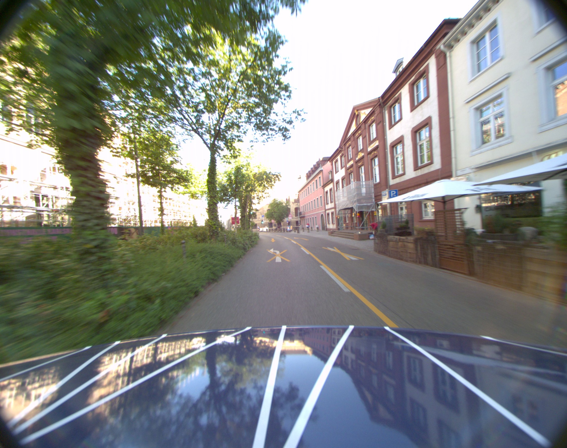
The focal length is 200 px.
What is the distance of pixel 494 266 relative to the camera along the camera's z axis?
15.0 feet

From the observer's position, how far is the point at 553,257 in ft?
11.8

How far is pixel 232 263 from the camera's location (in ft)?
24.8

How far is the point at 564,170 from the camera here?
3.75m

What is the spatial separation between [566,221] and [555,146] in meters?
6.12

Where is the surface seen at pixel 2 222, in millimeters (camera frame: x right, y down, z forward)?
(-21780, -285, 15378)

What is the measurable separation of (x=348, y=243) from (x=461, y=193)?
30.8ft

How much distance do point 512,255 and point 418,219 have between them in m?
9.77

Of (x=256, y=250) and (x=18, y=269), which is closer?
(x=18, y=269)

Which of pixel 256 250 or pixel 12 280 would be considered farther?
pixel 256 250

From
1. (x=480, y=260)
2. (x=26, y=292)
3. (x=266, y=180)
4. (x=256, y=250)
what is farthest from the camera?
(x=266, y=180)

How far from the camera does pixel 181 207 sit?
47.5 metres

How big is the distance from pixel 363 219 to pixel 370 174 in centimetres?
470

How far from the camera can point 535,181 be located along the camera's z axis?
3827mm

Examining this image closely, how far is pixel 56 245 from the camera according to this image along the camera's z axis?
18.3ft

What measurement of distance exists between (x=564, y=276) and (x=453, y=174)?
27.7 feet

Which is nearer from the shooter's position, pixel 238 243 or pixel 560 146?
pixel 560 146

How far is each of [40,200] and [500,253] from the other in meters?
31.0

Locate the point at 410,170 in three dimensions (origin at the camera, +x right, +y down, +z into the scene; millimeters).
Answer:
(8440, -3708, 13333)

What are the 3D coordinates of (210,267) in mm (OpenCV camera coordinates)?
(-2118, 1192, 5727)

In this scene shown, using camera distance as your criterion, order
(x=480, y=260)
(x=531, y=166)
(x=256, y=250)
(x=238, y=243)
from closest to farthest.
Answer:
(x=480, y=260), (x=531, y=166), (x=238, y=243), (x=256, y=250)

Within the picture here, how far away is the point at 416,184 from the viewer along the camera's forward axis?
42.0ft

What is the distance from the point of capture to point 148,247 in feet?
25.5
